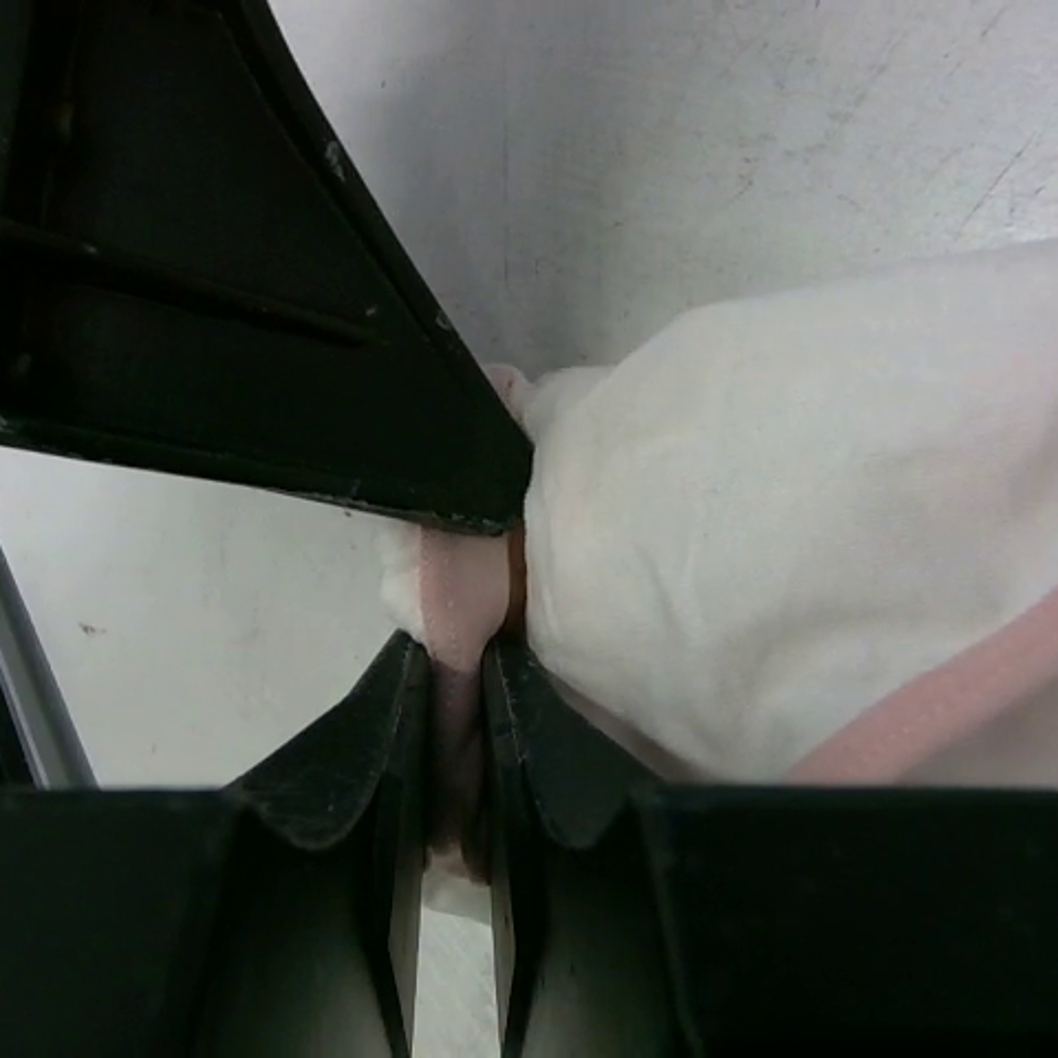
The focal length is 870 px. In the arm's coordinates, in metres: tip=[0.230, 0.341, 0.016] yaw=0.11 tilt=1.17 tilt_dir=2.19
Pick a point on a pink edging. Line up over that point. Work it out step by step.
Pink edging: at (946, 704)
Going straight down, the gripper lands at: (499, 632)
Offset right in the image ≈ 0.079 m
Offset up in the image ≈ -0.004 m
Image right, in the arm's axes = (cos(yaw), sin(yaw)) = (cos(0.11), sin(0.11)) = (0.994, 0.110)
Image up, in the arm's axes = (-sin(yaw), cos(yaw)) = (-0.110, 0.994)
Move = offset right * image right + offset up * image up = 0.079 * (0.994, 0.110) + (-0.004) * (-0.110, 0.994) = (0.079, 0.005) m
Goal = tip + move = (0.230, 0.341) + (0.079, 0.005) = (0.309, 0.346) m
Length of the move = sqrt(0.079^2 + 0.005^2) = 0.079 m
Lined up before the move (within 0.02 m)? 0.079 >= 0.02, so no
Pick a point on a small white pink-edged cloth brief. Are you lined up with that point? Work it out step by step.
Small white pink-edged cloth brief: at (849, 541)
Going straight down, the gripper lands at: (499, 632)
Offset right in the image ≈ 0.070 m
Offset up in the image ≈ 0.014 m
Image right, in the arm's axes = (cos(yaw), sin(yaw)) = (cos(0.11), sin(0.11)) = (0.994, 0.110)
Image up, in the arm's axes = (-sin(yaw), cos(yaw)) = (-0.110, 0.994)
Move = offset right * image right + offset up * image up = 0.070 * (0.994, 0.110) + 0.014 * (-0.110, 0.994) = (0.068, 0.022) m
Goal = tip + move = (0.230, 0.341) + (0.068, 0.022) = (0.298, 0.363) m
Length of the move = sqrt(0.068^2 + 0.022^2) = 0.071 m
Lined up (within 0.02 m)? 0.071 >= 0.02, so no
